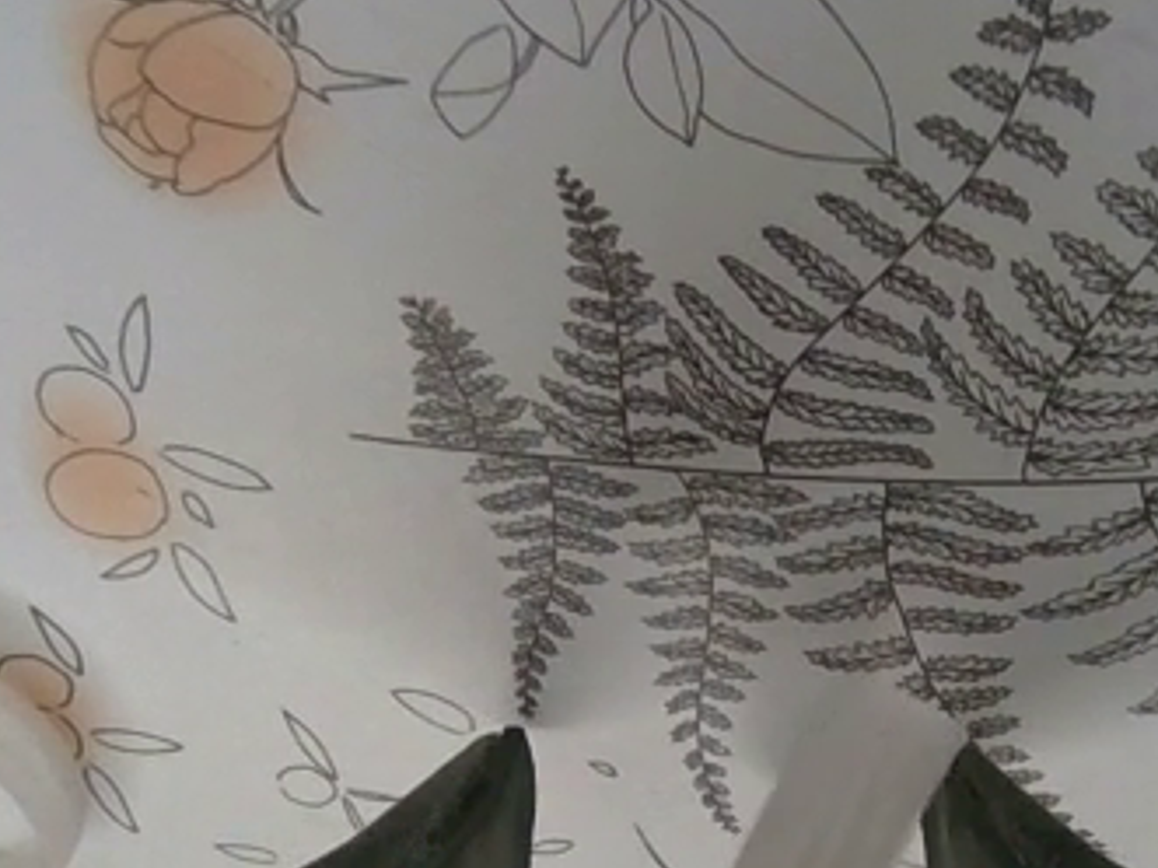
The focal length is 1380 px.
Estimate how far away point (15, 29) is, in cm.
11.6
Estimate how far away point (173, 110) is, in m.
0.12
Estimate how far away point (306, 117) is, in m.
0.12
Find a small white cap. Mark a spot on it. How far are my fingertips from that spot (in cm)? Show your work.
Where the fingertips would meet: at (725, 770), depth ~ 14.9 cm
Small white cap: at (834, 827), depth ~ 15.0 cm
Forward = object depth - fingertip depth = 15.0 - 14.9 = 0.1 cm
Right of the fingertips ~ 1.2 cm
Down from the fingertips ~ 0.6 cm
Straight-line distance = sqrt(forward**2 + right**2 + down**2) = sqrt(0.1**2 + 1.2**2 + 0.6**2) = 1.3 cm
